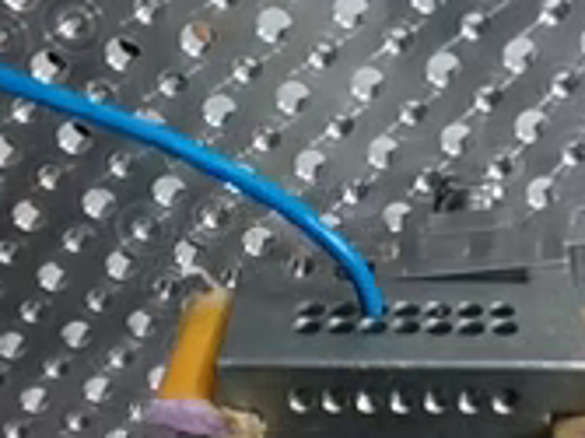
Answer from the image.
Query: What depth would a depth sensor at the camera report for point column 127, row 78 in cm?
Result: 27.8
Query: For this image, determine the depth of point column 85, row 47. I need it in cm.
Result: 27.5
Query: Measure point column 85, row 47 to point column 40, row 289, straight line. I need it in cm.
Result: 7.6
Query: Let me know whether point column 103, row 201 is farther from the camera than 10 centimetres. Answer yes or no.
Result: Yes.
Query: What is the Euclidean distance between point column 127, row 78 and point column 481, row 229 in cm?
Result: 10.1
